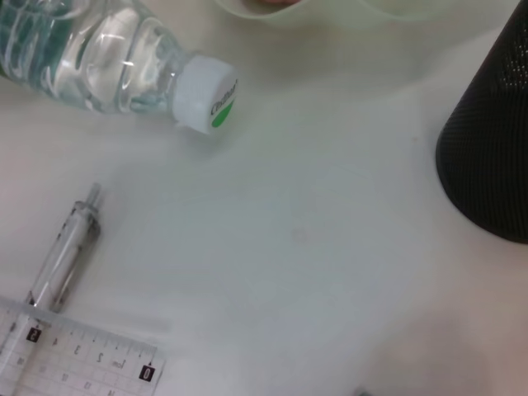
A gripper closing on the white cap needs an opening of about 2.7 cm.
The bottle lies at roughly 21.6 cm from the camera.
